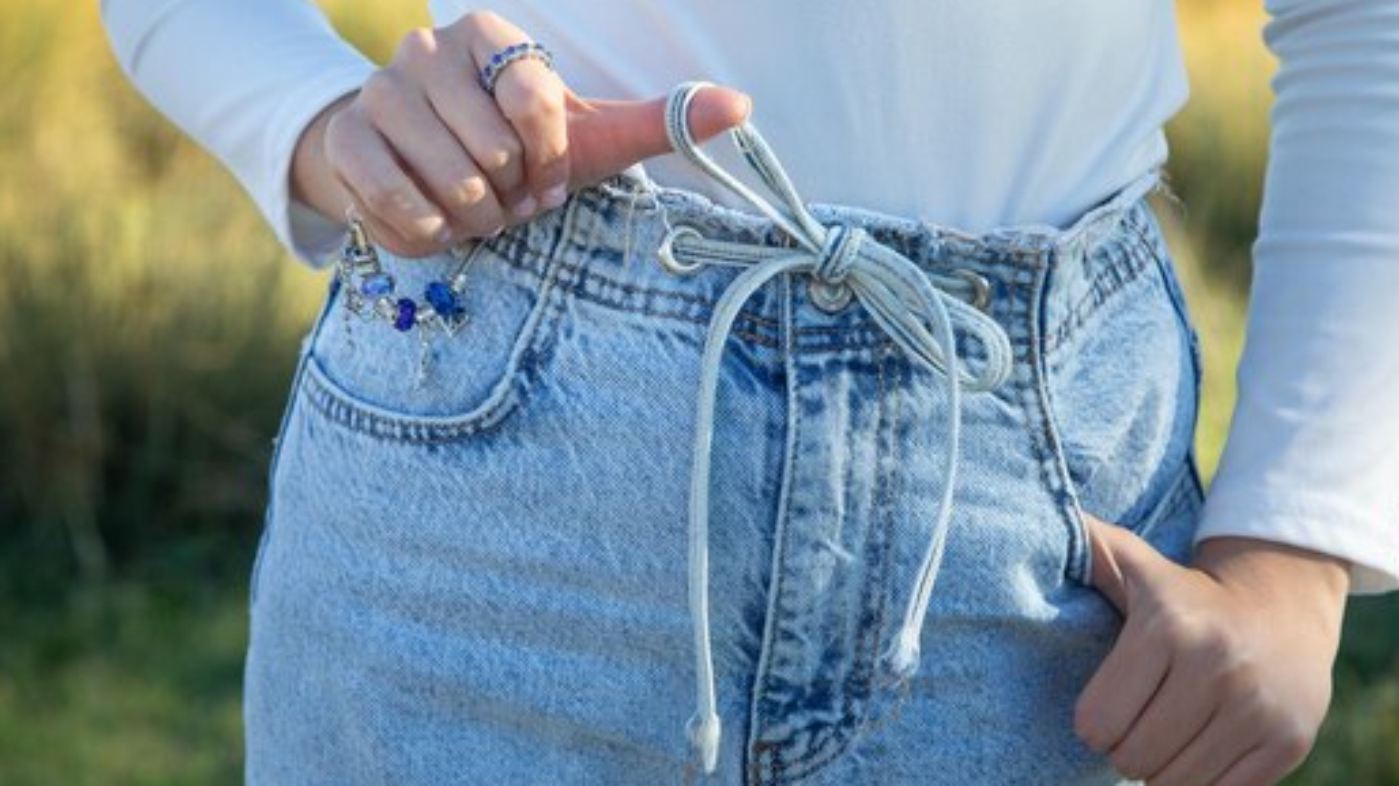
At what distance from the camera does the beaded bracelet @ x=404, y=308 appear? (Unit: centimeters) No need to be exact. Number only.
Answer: 115
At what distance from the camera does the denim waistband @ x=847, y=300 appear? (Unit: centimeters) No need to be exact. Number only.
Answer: 113
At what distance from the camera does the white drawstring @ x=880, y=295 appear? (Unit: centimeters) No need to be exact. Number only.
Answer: 112
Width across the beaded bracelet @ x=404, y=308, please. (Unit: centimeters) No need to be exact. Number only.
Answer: 5
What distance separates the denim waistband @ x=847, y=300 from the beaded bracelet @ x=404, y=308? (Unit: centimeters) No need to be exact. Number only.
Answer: 16
